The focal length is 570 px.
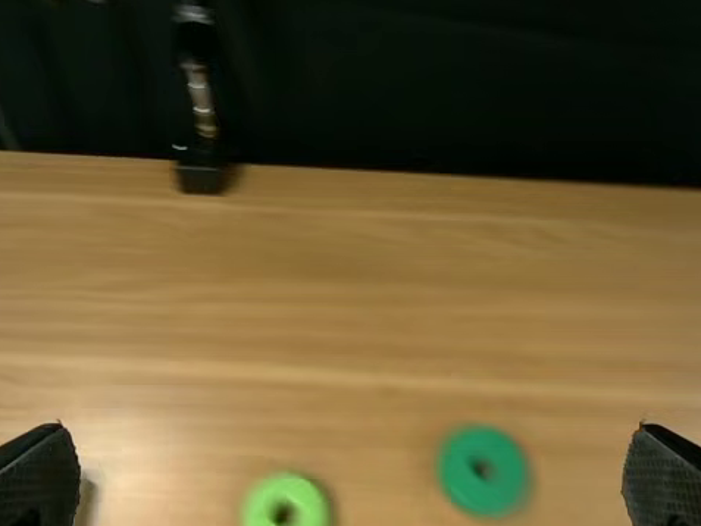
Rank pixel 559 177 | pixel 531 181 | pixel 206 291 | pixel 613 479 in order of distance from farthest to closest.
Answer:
pixel 559 177 > pixel 531 181 > pixel 206 291 > pixel 613 479

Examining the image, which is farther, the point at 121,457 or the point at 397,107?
the point at 397,107

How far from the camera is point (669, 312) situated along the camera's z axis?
1.554ft

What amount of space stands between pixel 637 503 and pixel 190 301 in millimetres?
424

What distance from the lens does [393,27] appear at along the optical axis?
0.59 meters

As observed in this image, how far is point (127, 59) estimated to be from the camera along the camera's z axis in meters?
0.64

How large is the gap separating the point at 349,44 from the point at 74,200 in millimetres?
324

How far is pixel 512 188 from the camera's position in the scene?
0.57m

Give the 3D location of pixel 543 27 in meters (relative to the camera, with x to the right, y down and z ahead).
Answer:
(0.195, -0.239, 0.568)

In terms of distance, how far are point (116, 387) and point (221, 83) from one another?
15.06 inches

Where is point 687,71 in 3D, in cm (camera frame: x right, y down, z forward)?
(34.9, -19.9, 58.2)

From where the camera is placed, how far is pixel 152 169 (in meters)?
0.58

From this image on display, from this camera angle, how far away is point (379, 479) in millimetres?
386

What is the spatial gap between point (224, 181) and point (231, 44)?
0.17 metres

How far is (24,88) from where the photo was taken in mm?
688

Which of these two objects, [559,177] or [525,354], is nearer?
[525,354]

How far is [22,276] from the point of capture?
1.614 ft

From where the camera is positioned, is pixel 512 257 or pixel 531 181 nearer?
pixel 512 257

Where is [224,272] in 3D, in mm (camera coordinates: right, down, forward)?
(-110, 8, 496)

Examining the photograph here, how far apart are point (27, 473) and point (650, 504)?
9.3cm

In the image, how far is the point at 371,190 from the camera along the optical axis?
1.848 feet

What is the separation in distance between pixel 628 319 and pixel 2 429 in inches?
19.13

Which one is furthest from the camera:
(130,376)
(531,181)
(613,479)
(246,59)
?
(246,59)
